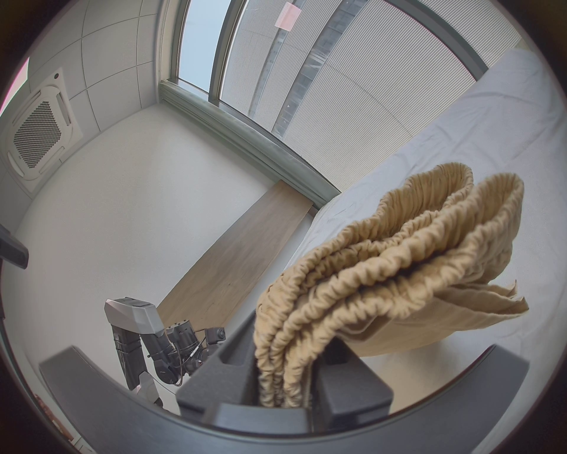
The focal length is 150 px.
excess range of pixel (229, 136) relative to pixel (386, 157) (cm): 41
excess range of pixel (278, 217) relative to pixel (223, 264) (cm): 29
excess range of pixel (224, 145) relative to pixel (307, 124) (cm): 35
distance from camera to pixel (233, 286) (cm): 91
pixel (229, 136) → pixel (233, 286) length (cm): 132
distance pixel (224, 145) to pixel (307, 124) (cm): 88
